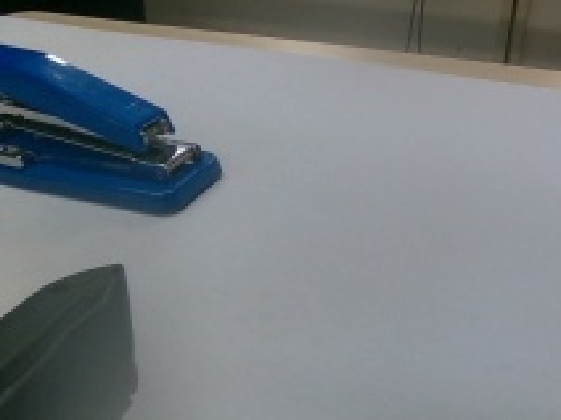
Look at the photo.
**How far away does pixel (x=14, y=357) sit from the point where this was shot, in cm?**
6.8 centimeters

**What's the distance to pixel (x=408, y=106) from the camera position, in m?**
0.363 meters

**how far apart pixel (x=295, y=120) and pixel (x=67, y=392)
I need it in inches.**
11.6 inches

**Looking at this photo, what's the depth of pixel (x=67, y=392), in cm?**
7.4 centimeters

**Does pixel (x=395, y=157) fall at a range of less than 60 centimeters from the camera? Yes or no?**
yes

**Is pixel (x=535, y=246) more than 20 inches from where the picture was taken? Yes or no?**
no

